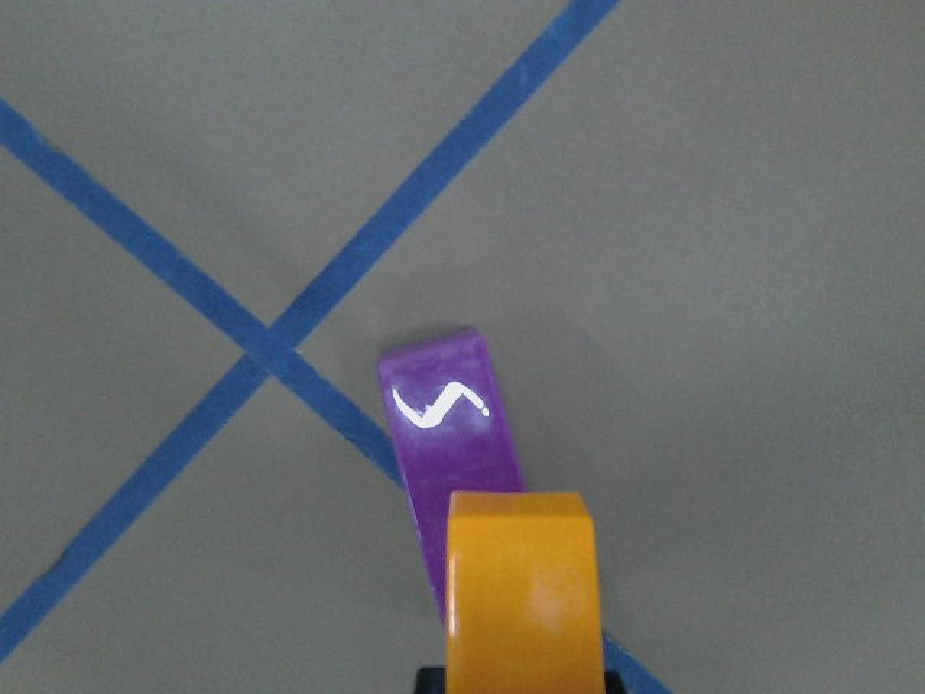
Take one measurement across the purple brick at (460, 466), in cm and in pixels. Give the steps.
Actual size ≈ 3.1 cm
Opposite edges: (404, 481), (514, 453)
Size in pixels = √((514 − 404)² + (481 − 453)²) = 114 px
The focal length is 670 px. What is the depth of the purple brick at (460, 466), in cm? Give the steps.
Depth = focal length × actual size ÷ size in pixels = 670 × 3.1 ÷ 114 = 18.2 cm
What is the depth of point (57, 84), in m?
0.185
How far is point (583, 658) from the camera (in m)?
0.134
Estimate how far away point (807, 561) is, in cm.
21.9
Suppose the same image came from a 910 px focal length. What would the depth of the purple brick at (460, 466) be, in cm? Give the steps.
Depth = focal length × actual size ÷ size in pixels = 910 × 3.1 ÷ 114 = 24.7 cm
